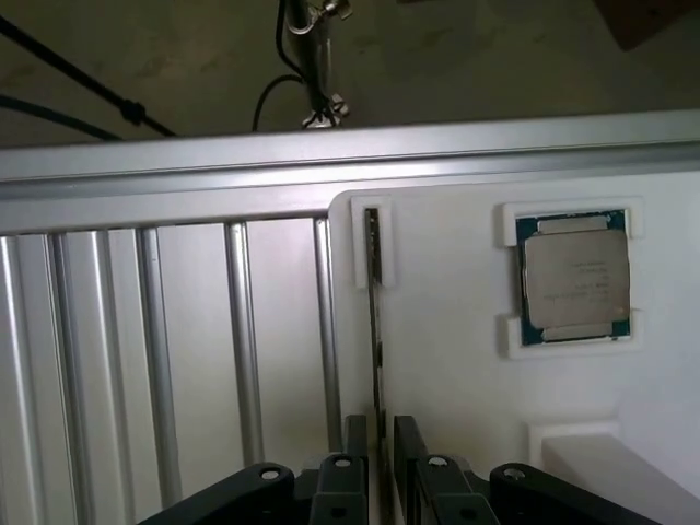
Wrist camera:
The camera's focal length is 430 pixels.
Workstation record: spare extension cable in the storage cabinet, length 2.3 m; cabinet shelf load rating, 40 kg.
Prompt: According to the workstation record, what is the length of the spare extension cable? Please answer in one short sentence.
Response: The spare extension cable is 2.3 m long.

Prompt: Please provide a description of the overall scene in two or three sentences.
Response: A black two-fingered gripper is positioned above a white fixture plate that holds a square processor and a thin, upright component seen edge-on. The plate rests on a silver metal work surface with long parallel grooves. Beyond the edge of the surface, black cables and a metal post are visible above the floor.

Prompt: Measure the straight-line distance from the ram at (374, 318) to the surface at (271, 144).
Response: About 87 mm, straight-line.

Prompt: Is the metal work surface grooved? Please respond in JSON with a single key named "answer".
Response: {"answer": "yes"}

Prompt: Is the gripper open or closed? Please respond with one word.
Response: Open

